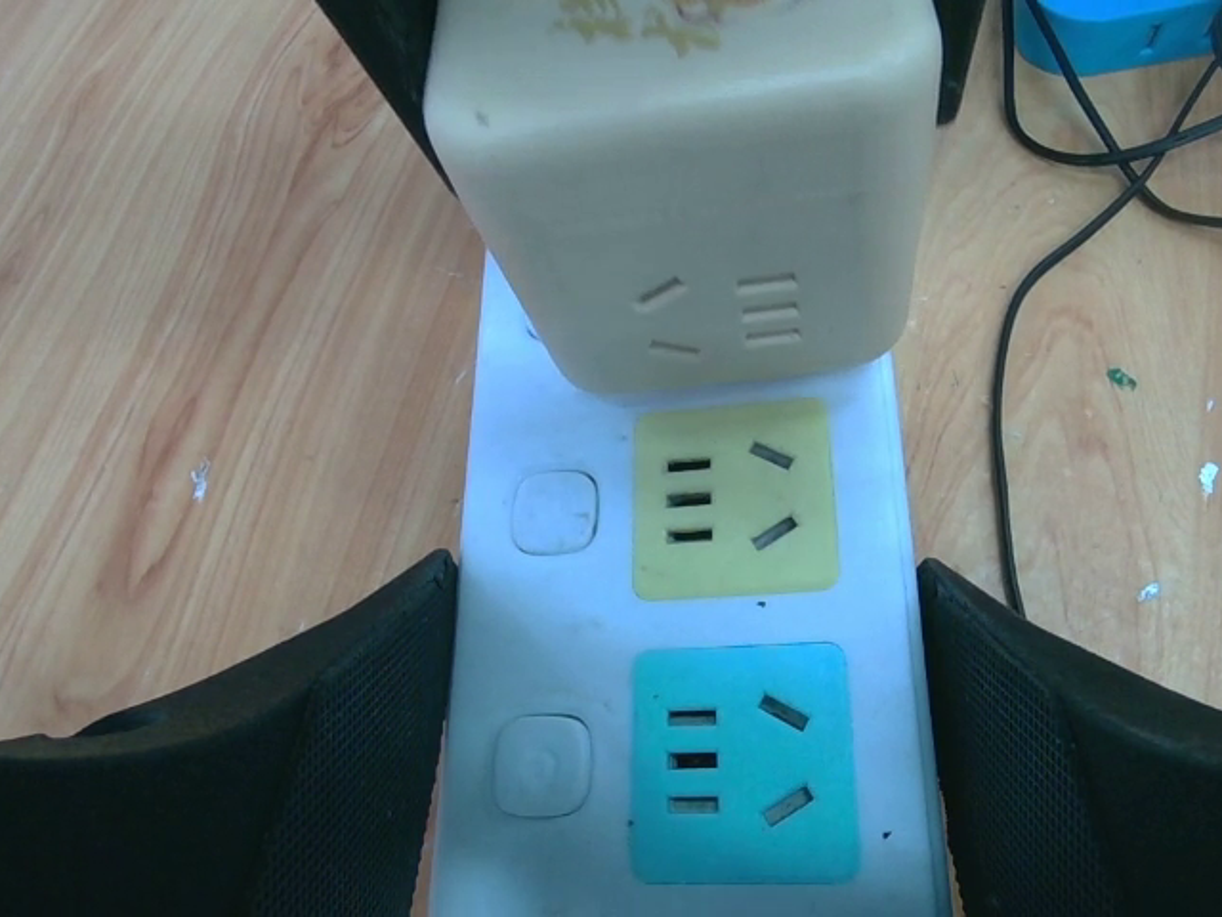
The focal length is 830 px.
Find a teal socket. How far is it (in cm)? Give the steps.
Position in the image: (743, 767)
Opposite edges: (632, 763), (854, 763)
Span in pixels = 854 − 632 = 222 px
Real span ≈ 3.3 cm
Depth = focal length × real span ÷ span in pixels = 830 × 3.3 ÷ 222 = 12.3 cm
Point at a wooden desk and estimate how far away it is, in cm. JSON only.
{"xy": [125, 344], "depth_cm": 21.2}
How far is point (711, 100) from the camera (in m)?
0.084
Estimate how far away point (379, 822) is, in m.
0.106
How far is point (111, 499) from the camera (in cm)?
19.5
